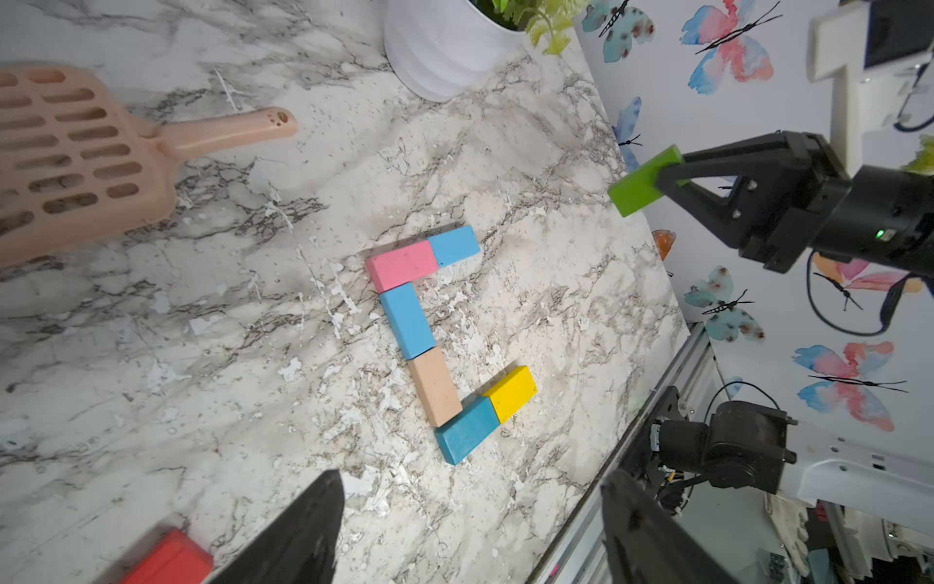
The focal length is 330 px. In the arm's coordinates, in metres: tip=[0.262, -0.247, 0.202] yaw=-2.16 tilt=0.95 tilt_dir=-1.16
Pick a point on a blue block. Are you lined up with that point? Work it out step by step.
Blue block: pixel (410, 325)
Where the gripper would land, going straight down: (317, 433)
Error right in the picture ≈ 0.061 m
Error up in the picture ≈ 0.081 m
Picture right, in the arm's axes = (cos(yaw), sin(yaw)) = (cos(-2.16), sin(-2.16)) = (-0.556, -0.831)
Picture up, in the arm's axes = (-sin(yaw), cos(yaw)) = (0.831, -0.556)
Move = error right × picture right + error up × picture up = 0.061 × (-0.556, -0.831) + 0.081 × (0.831, -0.556) = (0.033, -0.096) m
Goal = tip + move = (0.262, -0.247) + (0.033, -0.096) = (0.295, -0.343) m
Distance to move = √(0.033² + (-0.096)²) = 0.102 m
Lined up (within 0.02 m)? 0.102 ≥ 0.02, so no
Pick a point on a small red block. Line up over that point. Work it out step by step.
Small red block: pixel (176, 562)
Where the gripper would land, going straight down: (317, 433)
Error right in the picture ≈ -0.068 m
Error up in the picture ≈ -0.056 m
Picture right, in the arm's axes = (cos(yaw), sin(yaw)) = (cos(-2.16), sin(-2.16)) = (-0.556, -0.831)
Picture up, in the arm's axes = (-sin(yaw), cos(yaw)) = (0.831, -0.556)
Move = error right × picture right + error up × picture up = -0.068 × (-0.556, -0.831) + (-0.056) × (0.831, -0.556) = (-0.009, 0.088) m
Goal = tip + move = (0.262, -0.247) + (-0.009, 0.088) = (0.253, -0.159) m
Distance to move = √((-0.009)² + 0.088²) = 0.088 m
Lined up to begin with (within 0.02 m)? 0.088 ≥ 0.02, so no
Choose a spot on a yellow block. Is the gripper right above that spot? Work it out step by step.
Yellow block: pixel (511, 394)
Where the gripper would land, going straight down: (317, 433)
Error right in the picture ≈ 0.176 m
Error up in the picture ≈ 0.027 m
Picture right, in the arm's axes = (cos(yaw), sin(yaw)) = (cos(-2.16), sin(-2.16)) = (-0.556, -0.831)
Picture up, in the arm's axes = (-sin(yaw), cos(yaw)) = (0.831, -0.556)
Move = error right × picture right + error up × picture up = 0.176 × (-0.556, -0.831) + 0.027 × (0.831, -0.556) = (-0.075, -0.161) m
Goal = tip + move = (0.262, -0.247) + (-0.075, -0.161) = (0.187, -0.408) m
Distance to move = √((-0.075)² + (-0.161)²) = 0.178 m
Lined up (within 0.02 m)? 0.178 ≥ 0.02, so no
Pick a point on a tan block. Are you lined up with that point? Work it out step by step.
Tan block: pixel (436, 388)
Where the gripper would land, going straight down: (317, 433)
Error right in the picture ≈ 0.088 m
Error up in the picture ≈ 0.031 m
Picture right, in the arm's axes = (cos(yaw), sin(yaw)) = (cos(-2.16), sin(-2.16)) = (-0.556, -0.831)
Picture up, in the arm's axes = (-sin(yaw), cos(yaw)) = (0.831, -0.556)
Move = error right × picture right + error up × picture up = 0.088 × (-0.556, -0.831) + 0.031 × (0.831, -0.556) = (-0.023, -0.090) m
Goal = tip + move = (0.262, -0.247) + (-0.023, -0.090) = (0.239, -0.337) m
Distance to move = √((-0.023)² + (-0.090)²) = 0.093 m
Lined up (within 0.02 m)? 0.093 ≥ 0.02, so no
